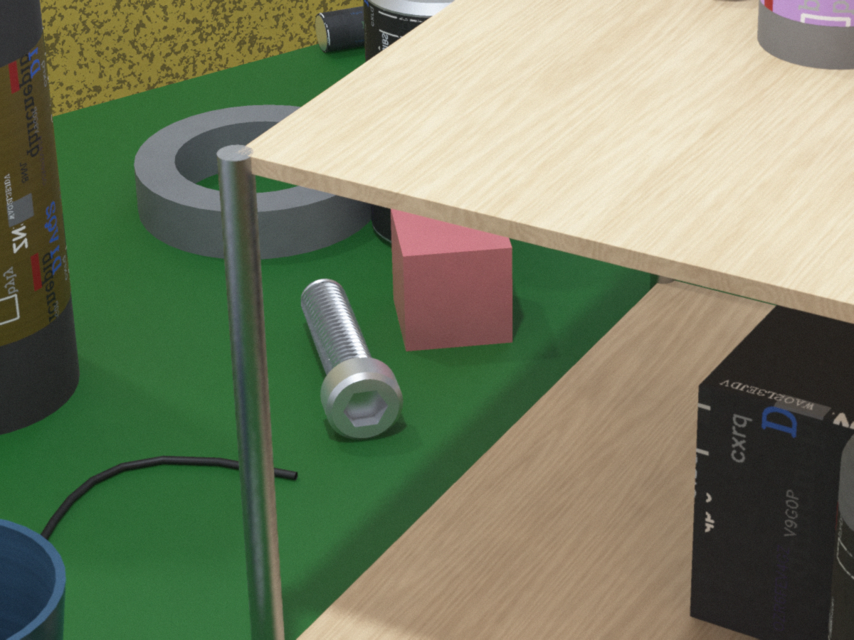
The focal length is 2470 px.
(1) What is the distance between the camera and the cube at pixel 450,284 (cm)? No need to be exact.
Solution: 103 cm.
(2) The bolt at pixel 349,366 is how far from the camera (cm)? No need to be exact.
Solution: 97 cm.
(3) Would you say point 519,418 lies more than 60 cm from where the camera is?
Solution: Yes.
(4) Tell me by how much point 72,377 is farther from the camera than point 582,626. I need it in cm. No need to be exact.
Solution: 15 cm.
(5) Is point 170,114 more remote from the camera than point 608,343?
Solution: Yes.
